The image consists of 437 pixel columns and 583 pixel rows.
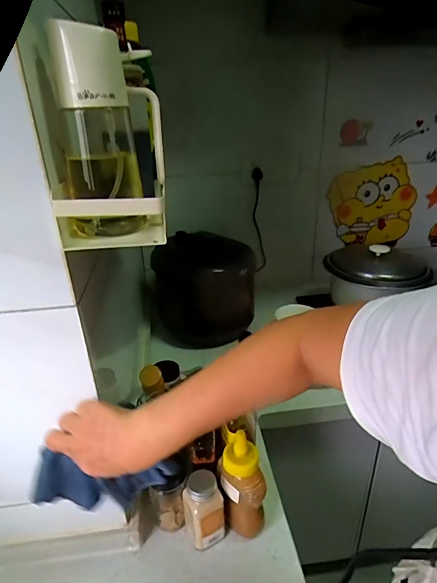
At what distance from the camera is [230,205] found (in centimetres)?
121.3

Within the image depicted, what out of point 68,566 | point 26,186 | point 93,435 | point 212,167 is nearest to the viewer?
point 26,186

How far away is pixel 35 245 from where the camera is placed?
1.191 feet

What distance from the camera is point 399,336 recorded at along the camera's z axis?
9.17 inches

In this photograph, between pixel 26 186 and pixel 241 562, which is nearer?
pixel 26 186

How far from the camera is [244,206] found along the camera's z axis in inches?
47.24

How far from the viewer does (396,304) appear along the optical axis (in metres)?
0.261

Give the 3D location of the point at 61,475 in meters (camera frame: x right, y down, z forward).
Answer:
(-0.202, 0.235, 0.480)

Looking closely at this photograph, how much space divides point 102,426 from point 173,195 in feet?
3.160

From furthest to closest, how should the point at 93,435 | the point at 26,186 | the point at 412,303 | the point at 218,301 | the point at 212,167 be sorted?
the point at 212,167 → the point at 218,301 → the point at 93,435 → the point at 26,186 → the point at 412,303

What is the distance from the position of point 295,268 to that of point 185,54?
0.789m

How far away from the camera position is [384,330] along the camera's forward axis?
0.819 ft

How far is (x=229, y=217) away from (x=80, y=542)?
957mm

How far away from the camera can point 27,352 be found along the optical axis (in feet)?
1.366

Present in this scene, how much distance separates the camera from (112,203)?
35.2 centimetres

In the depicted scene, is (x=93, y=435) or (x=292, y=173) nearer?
(x=93, y=435)

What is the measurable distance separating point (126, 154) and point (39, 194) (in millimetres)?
98

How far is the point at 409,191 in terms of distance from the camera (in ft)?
4.235

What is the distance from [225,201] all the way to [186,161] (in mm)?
172

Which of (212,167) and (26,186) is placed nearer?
(26,186)

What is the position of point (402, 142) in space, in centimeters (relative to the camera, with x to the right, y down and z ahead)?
(60.5, -49.1, 123.4)

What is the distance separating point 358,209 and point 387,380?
116.5 cm

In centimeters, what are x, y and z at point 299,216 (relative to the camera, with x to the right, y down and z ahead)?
(27.6, -25.7, 127.7)
